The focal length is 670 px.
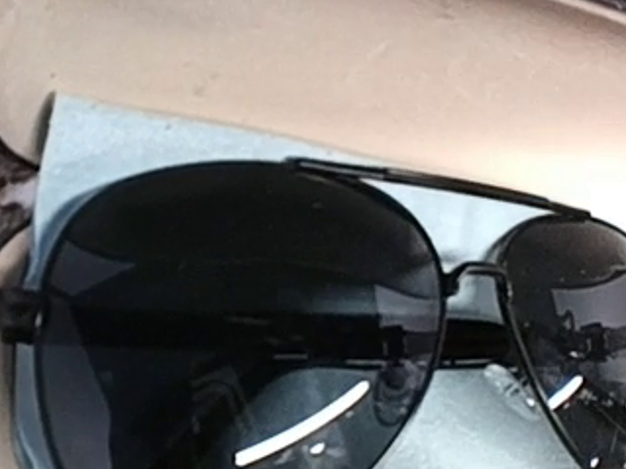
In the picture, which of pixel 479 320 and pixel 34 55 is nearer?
pixel 34 55

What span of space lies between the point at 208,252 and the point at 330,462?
32mm

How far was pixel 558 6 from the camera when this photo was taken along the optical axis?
76 mm

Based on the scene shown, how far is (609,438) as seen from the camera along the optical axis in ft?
0.376

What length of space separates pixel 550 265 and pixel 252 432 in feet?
0.202

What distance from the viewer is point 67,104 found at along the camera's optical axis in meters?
0.087

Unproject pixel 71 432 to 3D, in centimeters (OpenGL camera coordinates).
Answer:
(-2.9, -2.5, -7.7)

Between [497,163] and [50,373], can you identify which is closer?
[50,373]

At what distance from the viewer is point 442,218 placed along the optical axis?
4.30 inches

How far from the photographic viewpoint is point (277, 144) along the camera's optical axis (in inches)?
3.90

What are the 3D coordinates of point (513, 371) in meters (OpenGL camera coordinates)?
(0.036, -0.024, -0.114)

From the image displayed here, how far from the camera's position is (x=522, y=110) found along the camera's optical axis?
9.7cm

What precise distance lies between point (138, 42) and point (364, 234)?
0.041 meters

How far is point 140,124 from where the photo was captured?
9.1 centimetres

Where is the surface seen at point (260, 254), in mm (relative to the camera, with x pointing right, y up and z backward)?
(-7, -3, -89)

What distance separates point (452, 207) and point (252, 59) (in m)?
0.044

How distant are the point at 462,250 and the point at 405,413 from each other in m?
0.031

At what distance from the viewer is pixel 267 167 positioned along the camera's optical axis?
0.093 meters

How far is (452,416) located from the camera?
4.47 inches

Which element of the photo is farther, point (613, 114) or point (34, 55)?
point (613, 114)

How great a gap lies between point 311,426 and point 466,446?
41mm
